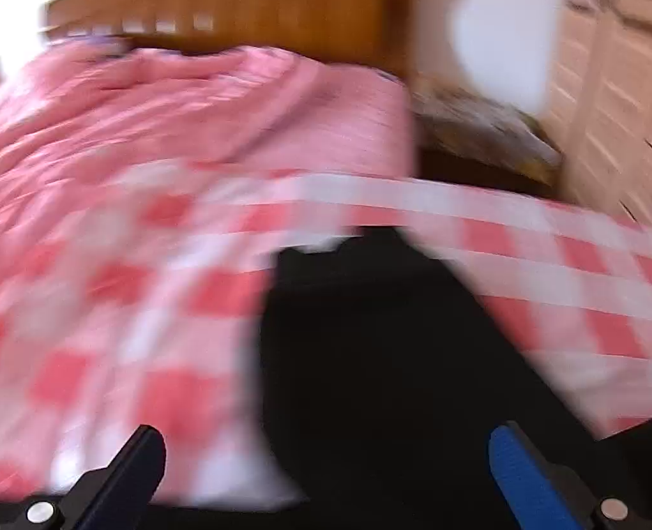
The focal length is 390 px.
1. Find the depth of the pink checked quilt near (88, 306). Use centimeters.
The pink checked quilt near (88, 306) sits about 30.5 centimeters away.
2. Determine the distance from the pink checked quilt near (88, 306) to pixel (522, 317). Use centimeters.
Looks like 37.1 centimeters.
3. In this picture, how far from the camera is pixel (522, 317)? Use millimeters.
Looks like 290 millimeters.
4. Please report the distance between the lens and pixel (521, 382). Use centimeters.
I'd estimate 23.1 centimeters.
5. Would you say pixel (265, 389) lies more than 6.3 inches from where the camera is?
yes
